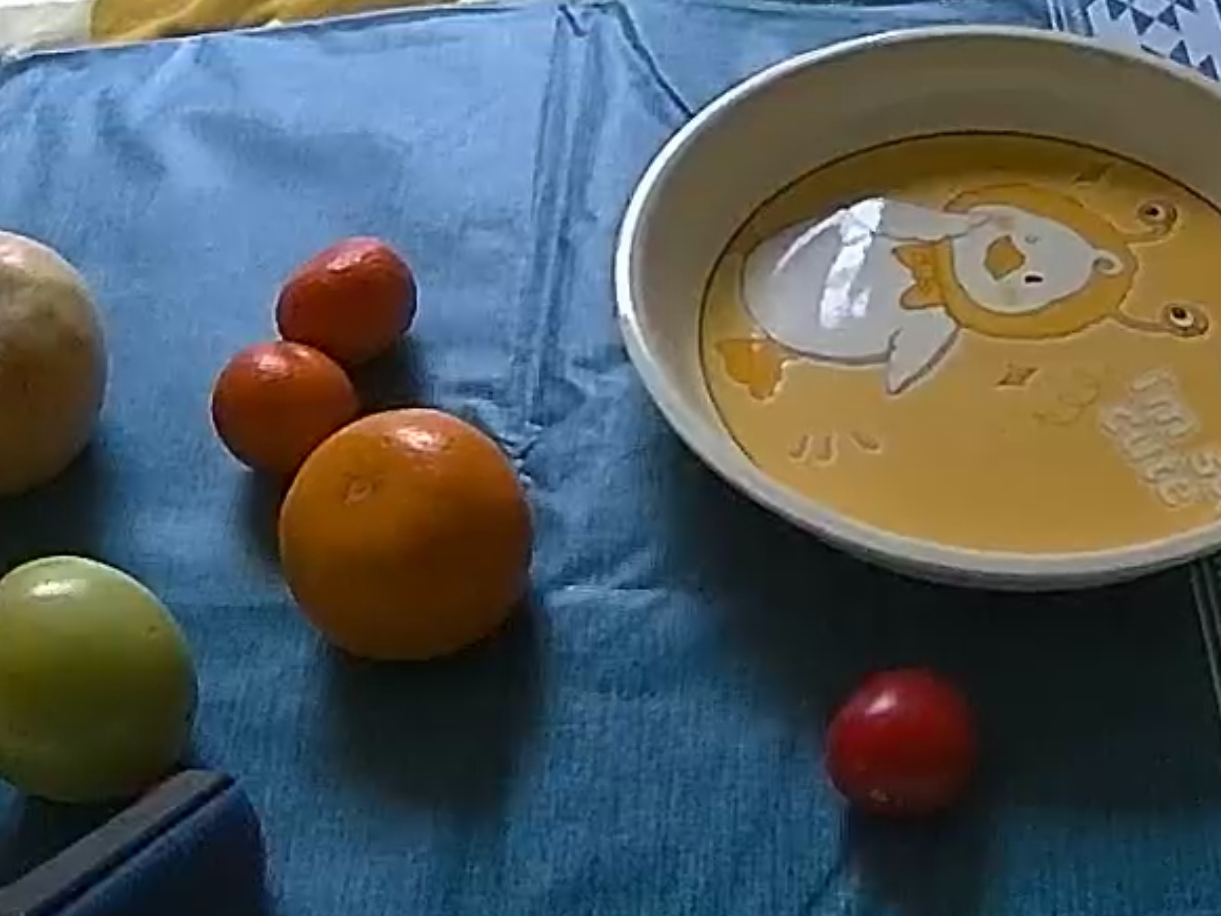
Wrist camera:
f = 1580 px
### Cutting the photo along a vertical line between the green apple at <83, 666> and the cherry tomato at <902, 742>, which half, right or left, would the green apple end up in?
Left

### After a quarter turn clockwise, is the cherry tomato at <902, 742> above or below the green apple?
Below

